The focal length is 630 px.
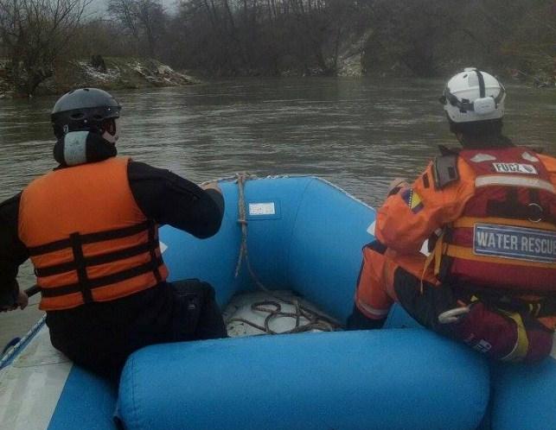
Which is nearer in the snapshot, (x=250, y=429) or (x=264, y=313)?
(x=250, y=429)

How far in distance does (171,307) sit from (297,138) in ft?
30.2

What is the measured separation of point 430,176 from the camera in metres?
1.79

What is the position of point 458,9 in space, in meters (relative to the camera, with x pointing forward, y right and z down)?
(32.34, 9.23, -10.48)

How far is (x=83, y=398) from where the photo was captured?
5.57ft

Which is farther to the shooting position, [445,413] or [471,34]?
[471,34]

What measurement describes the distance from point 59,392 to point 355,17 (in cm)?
4072

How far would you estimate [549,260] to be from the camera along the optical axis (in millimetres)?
1705

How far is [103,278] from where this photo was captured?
1688 mm

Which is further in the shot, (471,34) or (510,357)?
(471,34)

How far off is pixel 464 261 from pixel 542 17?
16098 millimetres

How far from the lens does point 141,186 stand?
1.70m

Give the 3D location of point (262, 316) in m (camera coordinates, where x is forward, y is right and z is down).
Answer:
(3.09, -0.08, 0.50)

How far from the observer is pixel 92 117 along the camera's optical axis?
1.87m

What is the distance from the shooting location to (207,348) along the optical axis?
173 centimetres

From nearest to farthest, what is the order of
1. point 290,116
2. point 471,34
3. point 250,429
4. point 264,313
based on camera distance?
point 250,429 → point 264,313 → point 290,116 → point 471,34

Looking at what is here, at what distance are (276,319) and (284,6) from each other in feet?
150

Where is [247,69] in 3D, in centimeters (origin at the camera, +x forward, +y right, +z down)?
(4384, -209, -1008)

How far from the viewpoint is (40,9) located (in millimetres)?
24781

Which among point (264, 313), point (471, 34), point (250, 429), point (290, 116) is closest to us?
point (250, 429)

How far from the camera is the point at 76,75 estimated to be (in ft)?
84.0

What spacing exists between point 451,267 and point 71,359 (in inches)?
43.8

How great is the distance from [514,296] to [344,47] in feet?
134
